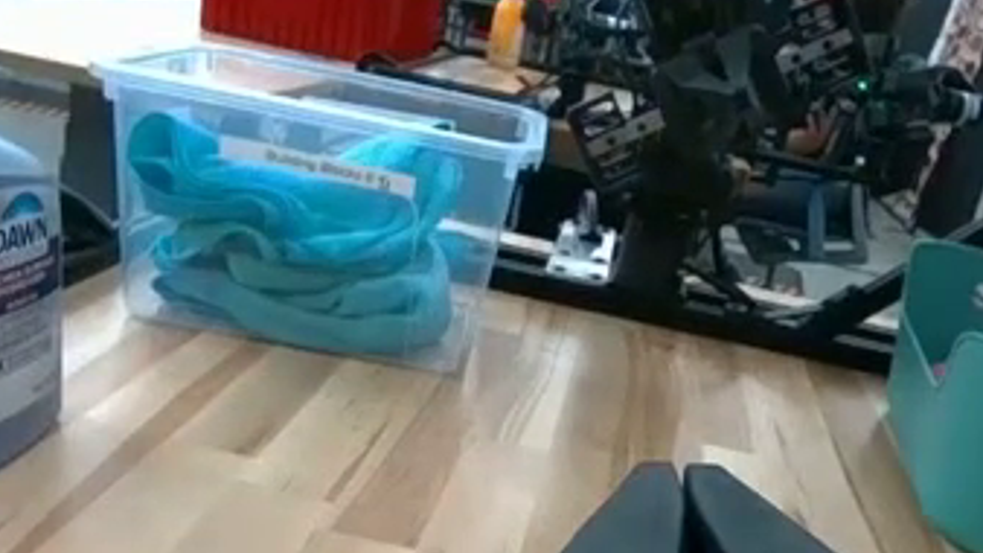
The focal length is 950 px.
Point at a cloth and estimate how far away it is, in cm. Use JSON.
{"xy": [301, 257], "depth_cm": 55.3}
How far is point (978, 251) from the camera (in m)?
0.68
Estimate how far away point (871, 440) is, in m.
0.63
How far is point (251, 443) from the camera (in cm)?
46.5
